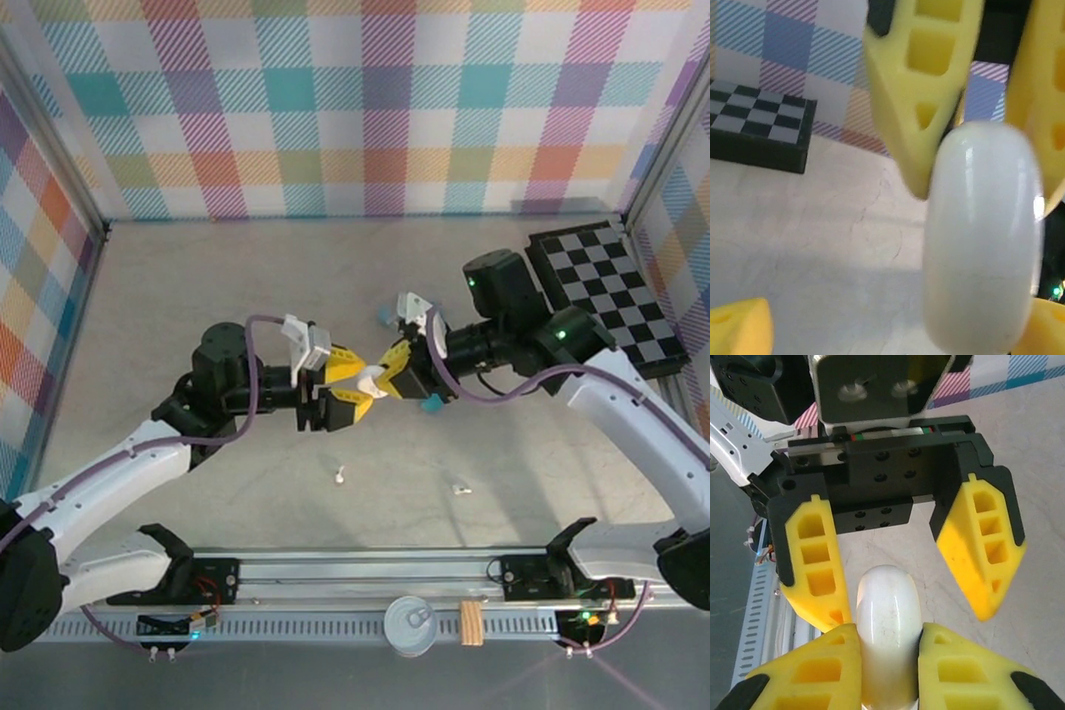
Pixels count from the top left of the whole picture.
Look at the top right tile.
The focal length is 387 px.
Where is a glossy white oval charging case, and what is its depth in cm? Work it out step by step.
Position in the image: (981, 242)
Opposite edges: (924, 237), (1042, 245)
Size in pixels = √((1042 - 924)² + (245 - 237)²) = 118 px
Physical size ≈ 2.0 cm
Depth = focal length × physical size / size in pixels = 387 × 2.0 / 118 = 6.6 cm
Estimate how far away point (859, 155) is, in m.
0.662
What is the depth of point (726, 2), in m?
0.668
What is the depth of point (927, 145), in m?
0.081
